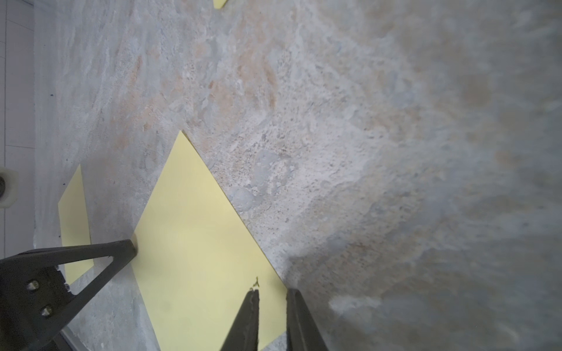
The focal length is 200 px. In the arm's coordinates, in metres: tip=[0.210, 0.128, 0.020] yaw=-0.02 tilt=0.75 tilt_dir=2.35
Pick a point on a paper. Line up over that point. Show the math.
Paper: at (200, 261)
Going straight down, the gripper lands at: (286, 288)
Gap right in the picture ~ -0.072 m
Gap up in the picture ~ 0.001 m
Picture right, in the arm's axes = (cos(yaw), sin(yaw)) = (cos(-0.02), sin(-0.02)) = (1.000, -0.020)
Picture up, in the arm's axes = (-sin(yaw), cos(yaw)) = (0.020, 1.000)
Move = gap right * picture right + gap up * picture up = -0.072 * (1.000, -0.020) + 0.001 * (0.020, 1.000) = (-0.072, 0.002) m
Target = tip + move = (0.210, 0.128) + (-0.072, 0.002) = (0.138, 0.130) m
Length of the move = sqrt((-0.072)**2 + 0.002**2) = 0.072 m
Lined up before moving (within 0.02 m)? 0.072 >= 0.02, so no
